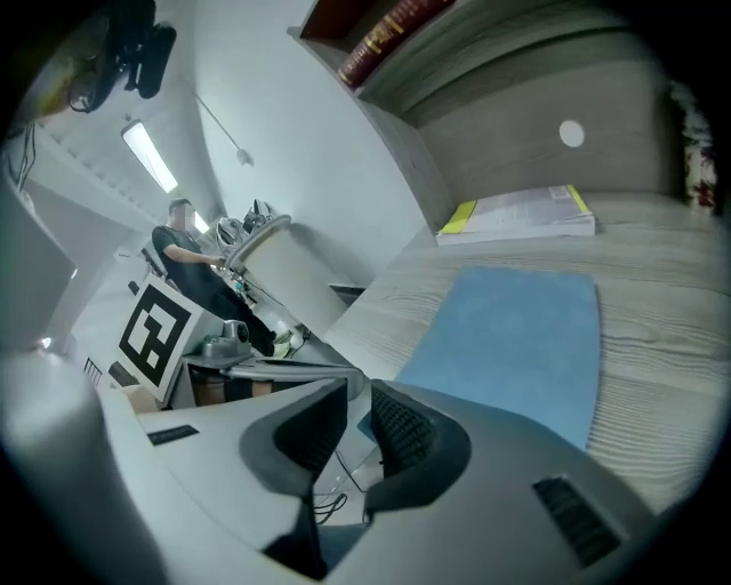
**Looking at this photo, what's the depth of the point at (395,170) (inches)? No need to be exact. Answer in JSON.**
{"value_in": 17}

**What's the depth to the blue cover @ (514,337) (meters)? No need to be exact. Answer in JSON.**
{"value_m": 0.12}

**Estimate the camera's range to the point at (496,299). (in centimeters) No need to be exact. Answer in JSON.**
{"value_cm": 16}

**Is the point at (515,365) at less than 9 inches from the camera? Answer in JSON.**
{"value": true}

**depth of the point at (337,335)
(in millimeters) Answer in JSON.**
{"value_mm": 294}

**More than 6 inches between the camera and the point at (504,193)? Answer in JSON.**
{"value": true}

